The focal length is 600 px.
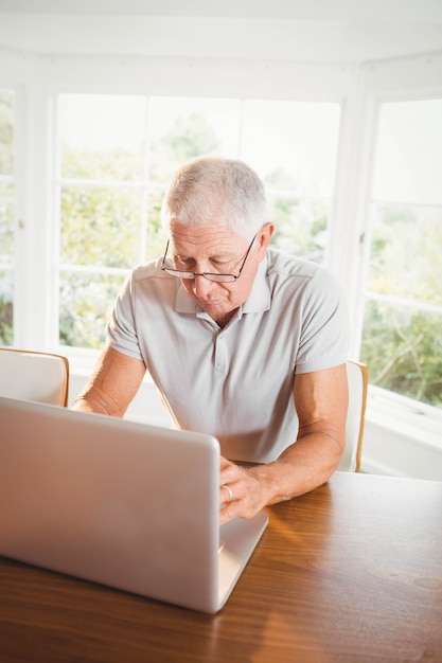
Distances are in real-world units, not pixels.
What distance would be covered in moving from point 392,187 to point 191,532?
2.46 metres

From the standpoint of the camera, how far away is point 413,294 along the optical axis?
2865mm

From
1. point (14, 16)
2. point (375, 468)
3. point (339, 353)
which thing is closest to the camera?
point (339, 353)

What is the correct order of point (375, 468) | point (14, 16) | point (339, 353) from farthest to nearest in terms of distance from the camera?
point (375, 468) → point (14, 16) → point (339, 353)

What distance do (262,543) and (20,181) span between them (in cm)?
275

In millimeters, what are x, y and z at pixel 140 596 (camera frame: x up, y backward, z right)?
(-376, -852, -114)

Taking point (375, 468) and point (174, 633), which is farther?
point (375, 468)

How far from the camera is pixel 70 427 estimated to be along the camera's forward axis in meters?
0.77

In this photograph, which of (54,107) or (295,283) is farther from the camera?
(54,107)

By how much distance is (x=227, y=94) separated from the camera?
2.96 metres

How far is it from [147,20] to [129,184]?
3.06ft

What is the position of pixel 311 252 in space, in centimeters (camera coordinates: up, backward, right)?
(42, -316, 47)

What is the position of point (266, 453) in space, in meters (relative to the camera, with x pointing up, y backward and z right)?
(-0.31, -1.54, 0.12)

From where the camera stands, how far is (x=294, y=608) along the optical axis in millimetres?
841

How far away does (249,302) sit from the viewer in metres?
1.45

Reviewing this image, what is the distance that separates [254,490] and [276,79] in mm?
2383

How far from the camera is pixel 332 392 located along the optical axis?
1363 mm

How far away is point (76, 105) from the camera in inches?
125

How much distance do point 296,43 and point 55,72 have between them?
128cm

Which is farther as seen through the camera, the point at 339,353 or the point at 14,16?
the point at 14,16

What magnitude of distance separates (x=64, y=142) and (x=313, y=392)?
246 cm

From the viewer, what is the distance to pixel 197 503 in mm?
735

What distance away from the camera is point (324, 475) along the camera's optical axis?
1.23 meters
